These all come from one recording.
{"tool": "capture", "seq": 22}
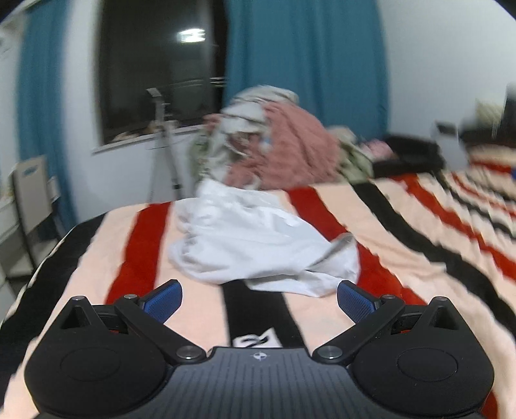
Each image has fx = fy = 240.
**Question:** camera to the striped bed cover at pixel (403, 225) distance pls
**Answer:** 54.5 cm, roughly.

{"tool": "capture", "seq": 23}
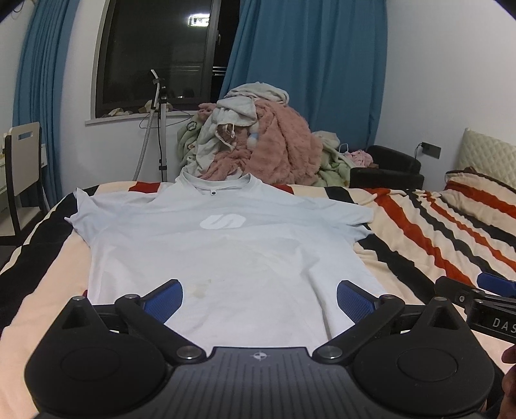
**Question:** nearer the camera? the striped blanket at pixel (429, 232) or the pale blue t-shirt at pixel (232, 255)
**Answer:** The pale blue t-shirt is nearer the lens.

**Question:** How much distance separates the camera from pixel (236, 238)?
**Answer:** Roughly 48.1 cm from the viewpoint.

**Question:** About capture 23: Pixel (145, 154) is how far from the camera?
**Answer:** Around 146.8 cm.

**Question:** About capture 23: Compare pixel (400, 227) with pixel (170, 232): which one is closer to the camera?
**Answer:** Pixel (170, 232), I think.

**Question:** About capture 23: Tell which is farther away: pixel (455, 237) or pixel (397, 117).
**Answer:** Pixel (397, 117).

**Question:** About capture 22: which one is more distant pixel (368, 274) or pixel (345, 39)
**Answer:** Looks like pixel (345, 39).

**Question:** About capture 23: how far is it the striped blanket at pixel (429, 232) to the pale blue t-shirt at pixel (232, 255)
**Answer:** Around 63.0 cm.

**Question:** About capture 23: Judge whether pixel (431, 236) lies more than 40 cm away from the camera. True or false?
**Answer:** True

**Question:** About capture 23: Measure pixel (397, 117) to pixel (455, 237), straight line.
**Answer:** I'd say 147.5 cm.

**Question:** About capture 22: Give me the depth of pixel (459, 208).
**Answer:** Pixel (459, 208) sits about 58.6 cm away.

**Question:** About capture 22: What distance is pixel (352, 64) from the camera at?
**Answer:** The depth is 152.1 cm.

